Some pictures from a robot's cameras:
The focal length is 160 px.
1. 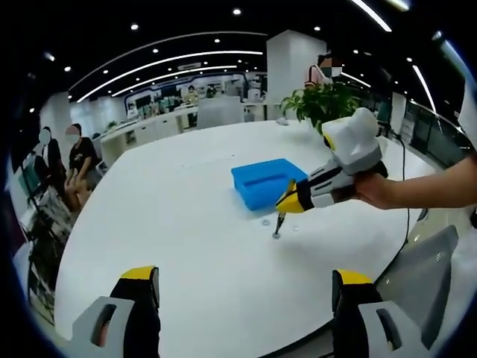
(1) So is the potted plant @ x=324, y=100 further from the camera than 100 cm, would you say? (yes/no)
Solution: no
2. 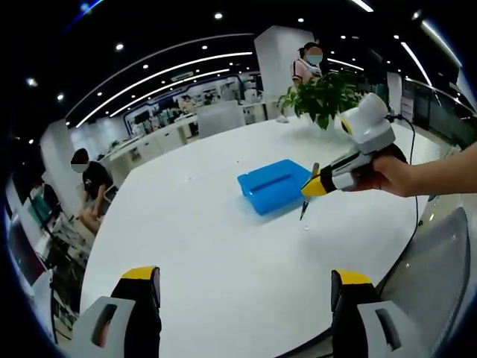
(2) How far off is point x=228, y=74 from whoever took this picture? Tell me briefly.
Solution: About 413.4 cm from the camera.
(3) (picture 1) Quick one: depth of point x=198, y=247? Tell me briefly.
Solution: Somewhere near 28.2 cm.
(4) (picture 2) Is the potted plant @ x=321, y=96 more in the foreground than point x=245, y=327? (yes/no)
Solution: no
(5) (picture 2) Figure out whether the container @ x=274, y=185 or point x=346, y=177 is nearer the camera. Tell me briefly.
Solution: Looks like point x=346, y=177.
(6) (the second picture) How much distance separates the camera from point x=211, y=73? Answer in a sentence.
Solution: It's roughly 396.3 cm from the lens.
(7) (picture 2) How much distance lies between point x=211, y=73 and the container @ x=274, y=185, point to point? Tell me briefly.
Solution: Just about 535.8 cm.
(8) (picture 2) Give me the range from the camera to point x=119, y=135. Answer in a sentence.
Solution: It's roughly 384.2 cm from the lens.
